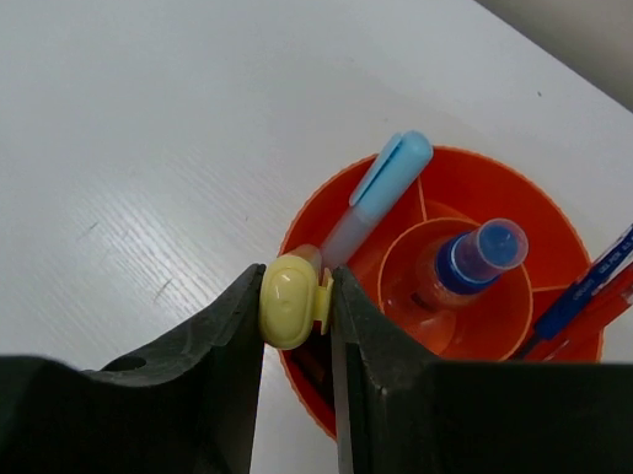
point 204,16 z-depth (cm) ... 35.5
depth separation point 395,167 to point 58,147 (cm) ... 11.3
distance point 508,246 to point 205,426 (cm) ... 11.7
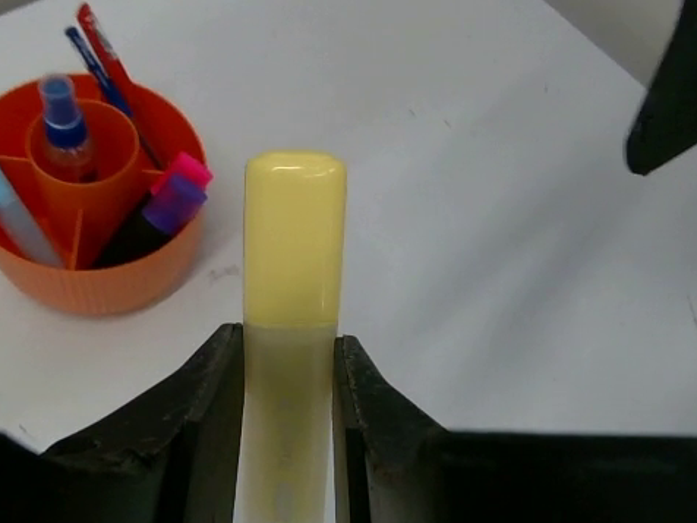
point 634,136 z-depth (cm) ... 19.3
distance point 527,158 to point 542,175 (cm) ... 2.2
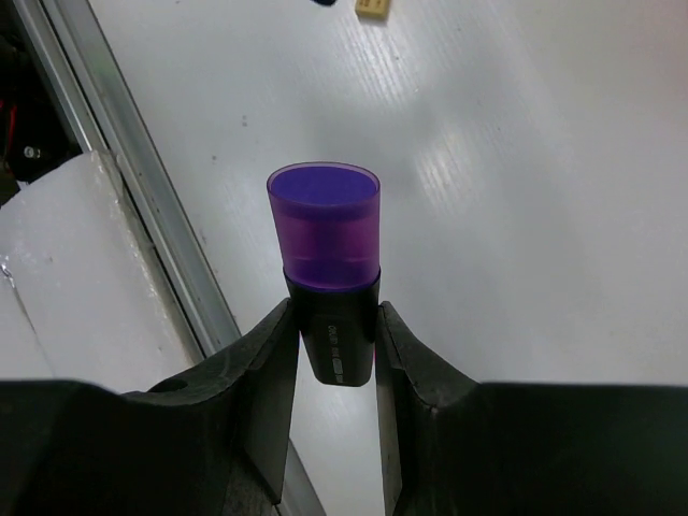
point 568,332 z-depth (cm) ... 31.1
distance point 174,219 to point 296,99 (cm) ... 14.8
